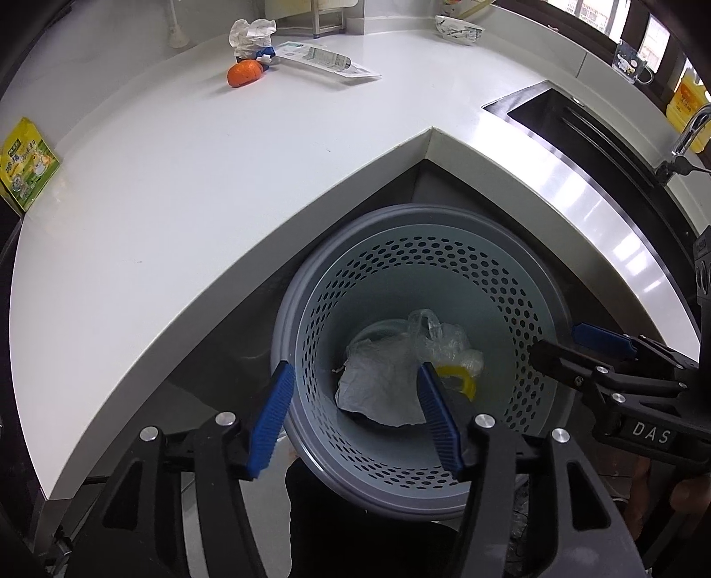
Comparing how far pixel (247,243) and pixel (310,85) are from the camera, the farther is pixel (310,85).
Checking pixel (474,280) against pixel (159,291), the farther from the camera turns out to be pixel (474,280).
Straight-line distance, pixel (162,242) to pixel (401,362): 12.1 inches.
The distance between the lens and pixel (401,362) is 14.0 inches.
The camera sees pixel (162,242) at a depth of 5.6 inches.
